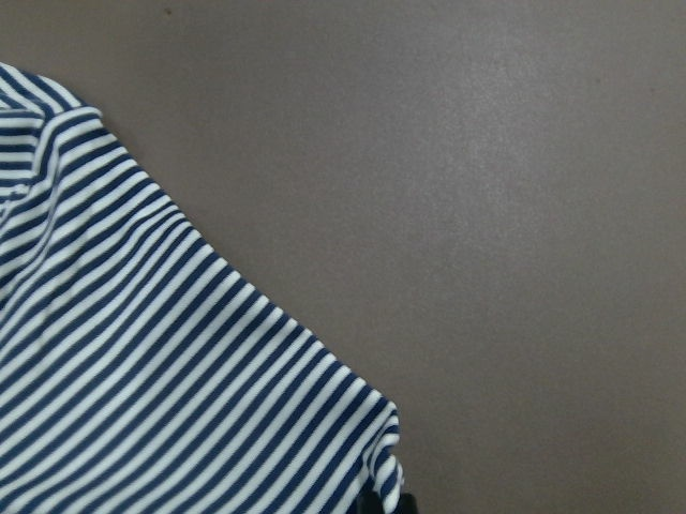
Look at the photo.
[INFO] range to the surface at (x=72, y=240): 17 cm
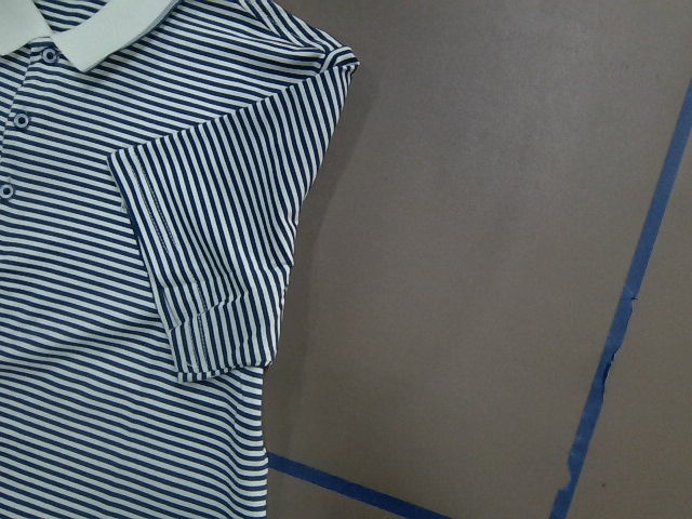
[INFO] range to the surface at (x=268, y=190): 33 cm
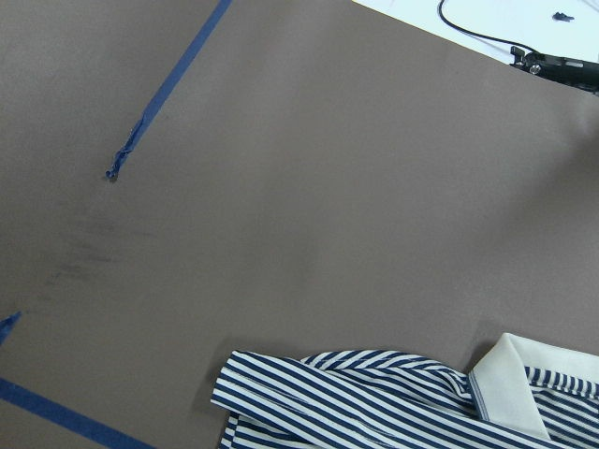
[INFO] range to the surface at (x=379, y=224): 33 cm
